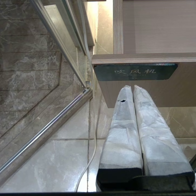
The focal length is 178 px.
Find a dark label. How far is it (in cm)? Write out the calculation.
Pixel: (135, 72)
Edges: (95, 73), (174, 71)
Size in pixels = √((174 − 95)² + (73 − 71)²) = 79 px
Actual size ≈ 9.8 cm
Distance from the camera = focal length × actual size / size in pixels = 178 × 9.8 / 79 = 22.1 cm
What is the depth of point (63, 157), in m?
0.568
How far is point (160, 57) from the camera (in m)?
0.203
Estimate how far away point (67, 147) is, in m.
0.576
